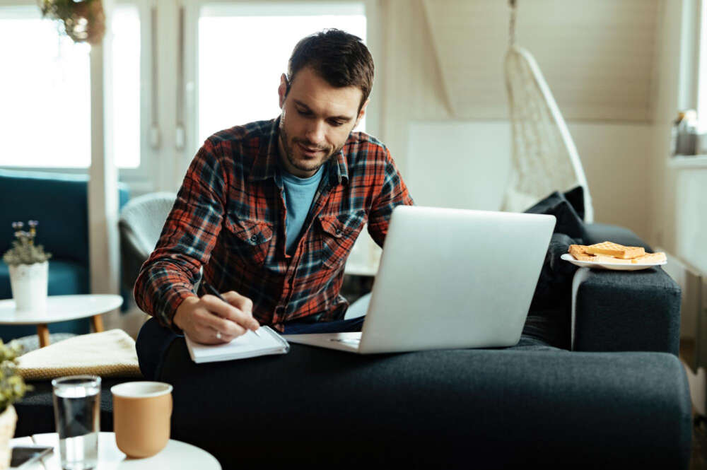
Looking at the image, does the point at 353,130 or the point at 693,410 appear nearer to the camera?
the point at 353,130

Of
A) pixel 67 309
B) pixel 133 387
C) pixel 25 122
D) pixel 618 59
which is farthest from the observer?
pixel 25 122

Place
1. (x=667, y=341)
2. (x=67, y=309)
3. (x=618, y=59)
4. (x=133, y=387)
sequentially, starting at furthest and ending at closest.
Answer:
(x=618, y=59)
(x=67, y=309)
(x=667, y=341)
(x=133, y=387)

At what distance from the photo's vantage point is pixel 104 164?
3375mm

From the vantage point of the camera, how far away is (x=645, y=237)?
375 centimetres

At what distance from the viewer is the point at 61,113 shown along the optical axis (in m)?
4.27

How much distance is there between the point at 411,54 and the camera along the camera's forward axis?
152 inches

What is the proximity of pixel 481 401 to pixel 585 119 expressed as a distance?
3.07 m

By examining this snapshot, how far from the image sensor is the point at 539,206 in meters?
2.20

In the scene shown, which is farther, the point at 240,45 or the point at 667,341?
the point at 240,45

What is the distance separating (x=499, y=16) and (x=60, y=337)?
8.26 ft

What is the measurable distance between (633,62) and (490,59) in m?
0.70

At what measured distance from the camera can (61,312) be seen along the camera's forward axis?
2525 millimetres

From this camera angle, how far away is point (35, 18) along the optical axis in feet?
13.9

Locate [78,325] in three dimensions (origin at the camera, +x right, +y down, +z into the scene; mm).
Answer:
(-1234, 406, 3258)

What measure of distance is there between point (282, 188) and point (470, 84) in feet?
8.15

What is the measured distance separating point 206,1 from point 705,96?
102 inches

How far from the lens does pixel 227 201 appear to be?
4.87 feet

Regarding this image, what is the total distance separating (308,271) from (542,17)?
8.44 ft

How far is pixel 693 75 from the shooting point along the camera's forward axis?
298 centimetres

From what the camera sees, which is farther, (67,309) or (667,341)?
(67,309)

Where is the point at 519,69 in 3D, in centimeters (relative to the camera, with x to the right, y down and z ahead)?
(74, -73, 323)

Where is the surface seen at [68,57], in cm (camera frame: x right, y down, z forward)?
(-153, -95, 389)
